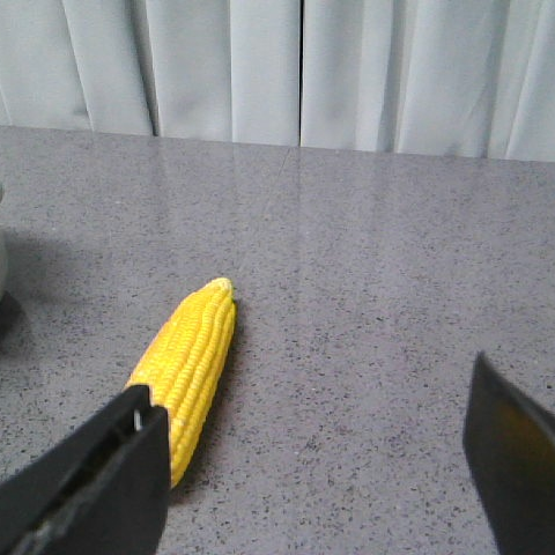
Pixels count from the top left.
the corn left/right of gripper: left
